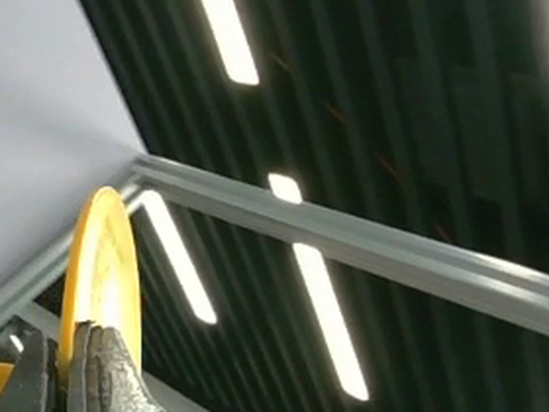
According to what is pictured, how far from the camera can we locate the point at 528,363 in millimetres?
2733

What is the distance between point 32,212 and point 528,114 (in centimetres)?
149.4

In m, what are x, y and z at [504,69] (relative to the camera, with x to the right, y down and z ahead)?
(0.493, -0.303, 2.065)

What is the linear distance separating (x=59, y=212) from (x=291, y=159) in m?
1.93

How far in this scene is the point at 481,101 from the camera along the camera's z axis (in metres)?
2.15

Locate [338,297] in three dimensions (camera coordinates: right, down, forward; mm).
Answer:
(210, 332, 3197)

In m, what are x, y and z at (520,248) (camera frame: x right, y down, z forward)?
(0.610, 0.111, 2.381)

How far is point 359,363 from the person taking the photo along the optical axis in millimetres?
3375

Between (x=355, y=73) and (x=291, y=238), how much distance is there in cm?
162.7

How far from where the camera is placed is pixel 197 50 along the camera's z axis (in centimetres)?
274.3

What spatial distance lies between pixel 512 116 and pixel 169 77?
1240mm

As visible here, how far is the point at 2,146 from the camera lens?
823 millimetres

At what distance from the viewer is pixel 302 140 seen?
8.863 ft

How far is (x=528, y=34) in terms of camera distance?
197.7 centimetres

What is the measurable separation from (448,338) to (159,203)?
138.1 cm

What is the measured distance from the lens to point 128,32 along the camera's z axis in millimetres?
2943

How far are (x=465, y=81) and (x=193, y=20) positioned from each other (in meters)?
0.90

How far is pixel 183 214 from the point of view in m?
3.63
